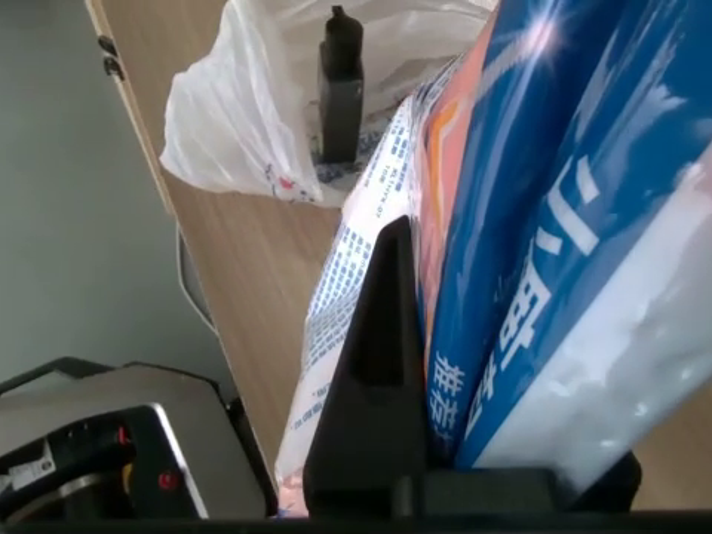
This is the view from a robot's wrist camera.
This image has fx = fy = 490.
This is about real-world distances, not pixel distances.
the spot at pixel (292, 333) to the spot at pixel (70, 55) dist: 156.9 cm
range to the spot at pixel (694, 469): 39.0 cm
Distance (the spot at pixel (693, 439), the spot at pixel (190, 106)): 52.5 cm
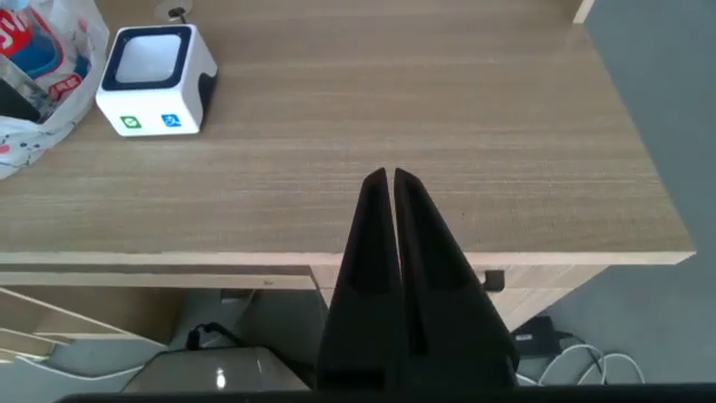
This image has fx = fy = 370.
the spot at pixel (22, 92) to the scanner seen at (156, 80) dist: 18.1 cm
range to the scanner seen at (156, 80): 38.4 cm
Distance (the spot at pixel (503, 153), the spot at pixel (671, 305)): 102.1 cm
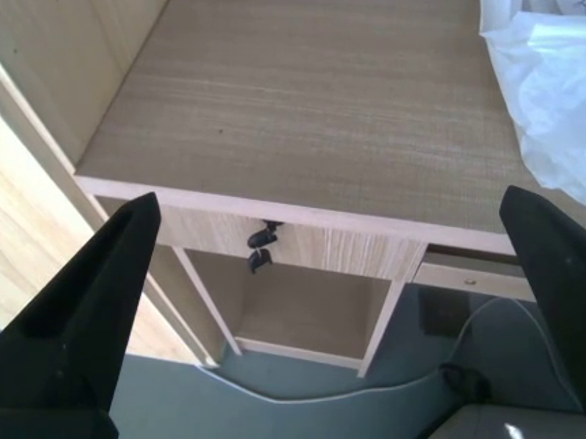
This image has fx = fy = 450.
the spot at pixel (61, 246) to the spot at pixel (528, 320) dist: 92.4 cm
range to the spot at pixel (214, 248): 45.8 cm
Distance (the spot at pixel (475, 397), the spot at pixel (264, 83)): 76.9 cm
